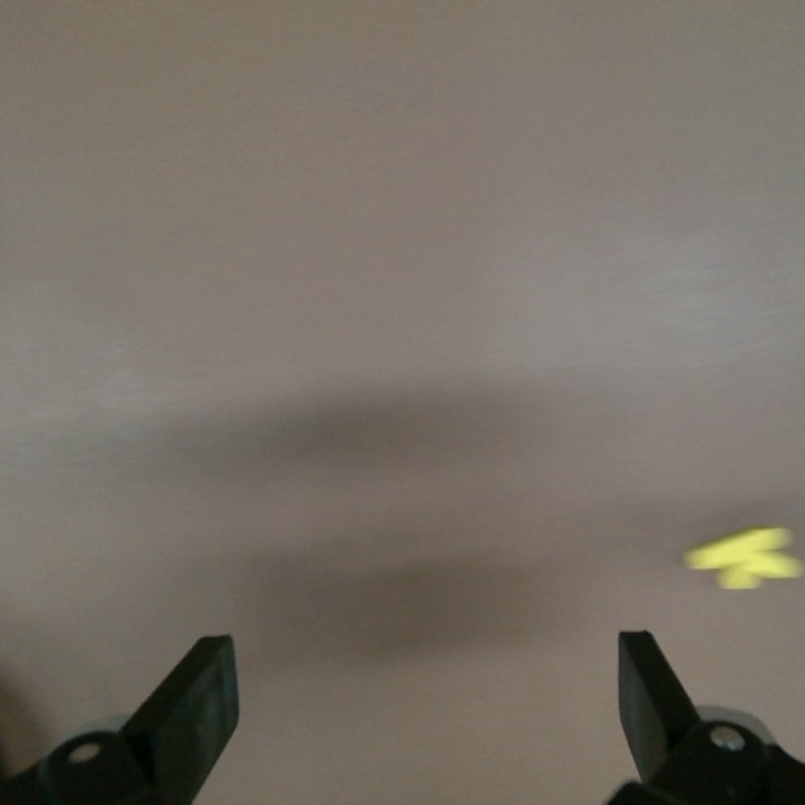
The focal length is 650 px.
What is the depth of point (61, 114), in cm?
26.1
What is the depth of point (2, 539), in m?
0.276
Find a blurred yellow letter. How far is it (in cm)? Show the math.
Pixel: (745, 557)
Opposite edges: (736, 533), (750, 588)
Size in pixels = √((750 - 736)² + (588 - 533)²) = 57 px
Actual size ≈ 2.3 cm
Depth = focal length × actual size / size in pixels = 650 × 2.3 / 57 = 26.2 cm
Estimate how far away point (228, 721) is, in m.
0.144
